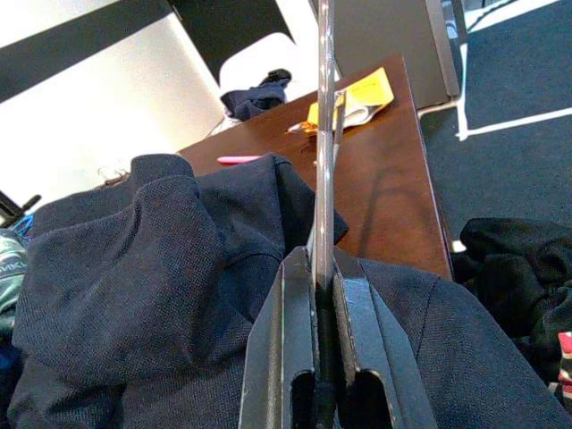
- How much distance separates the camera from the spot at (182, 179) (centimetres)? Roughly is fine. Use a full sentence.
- The spot at (182, 179) is at a depth of 16 cm.
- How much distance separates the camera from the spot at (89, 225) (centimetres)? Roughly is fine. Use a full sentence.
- The spot at (89, 225) is at a depth of 18 cm.
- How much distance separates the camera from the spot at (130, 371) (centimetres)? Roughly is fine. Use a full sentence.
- The spot at (130, 371) is at a depth of 14 cm.
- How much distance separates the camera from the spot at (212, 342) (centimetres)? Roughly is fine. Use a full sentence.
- The spot at (212, 342) is at a depth of 14 cm.
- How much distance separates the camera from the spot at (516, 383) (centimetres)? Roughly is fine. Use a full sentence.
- The spot at (516, 383) is at a depth of 14 cm.
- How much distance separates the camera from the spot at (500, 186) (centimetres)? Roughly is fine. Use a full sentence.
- The spot at (500, 186) is at a depth of 103 cm.
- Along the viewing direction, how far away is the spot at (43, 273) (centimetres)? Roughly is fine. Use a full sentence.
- The picture puts the spot at (43, 273) at a depth of 18 cm.
